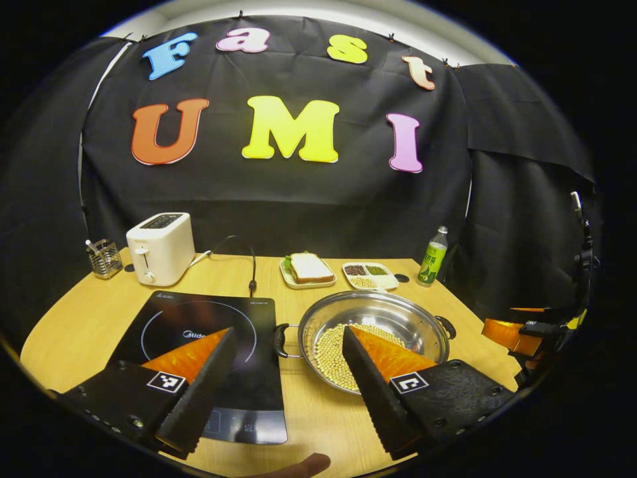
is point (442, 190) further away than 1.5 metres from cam No
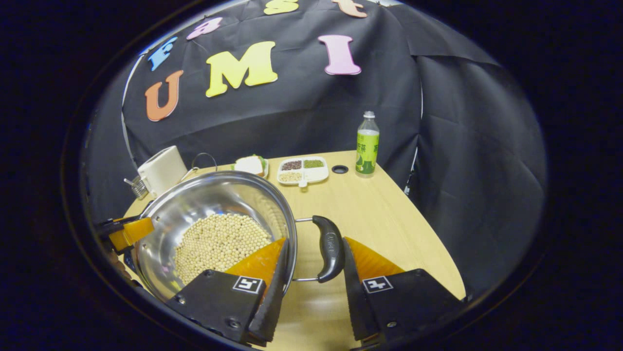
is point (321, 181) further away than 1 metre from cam No
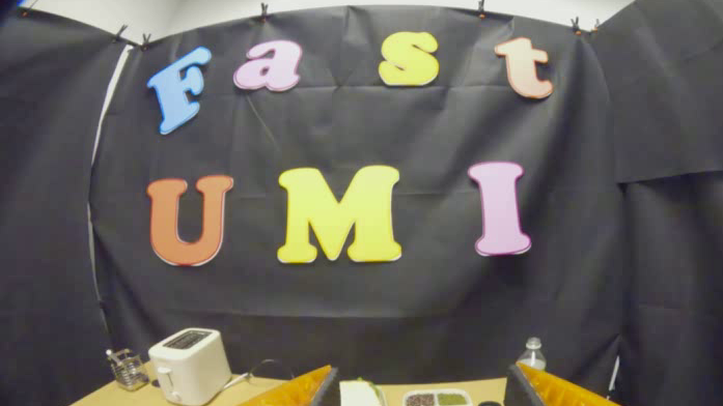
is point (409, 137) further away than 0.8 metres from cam Yes
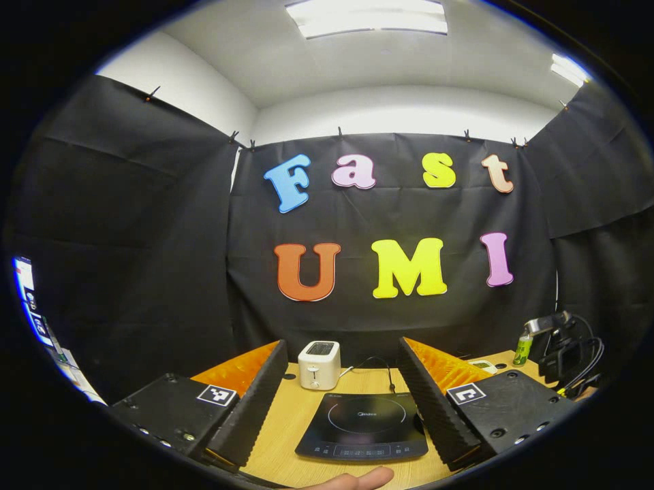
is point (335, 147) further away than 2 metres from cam No
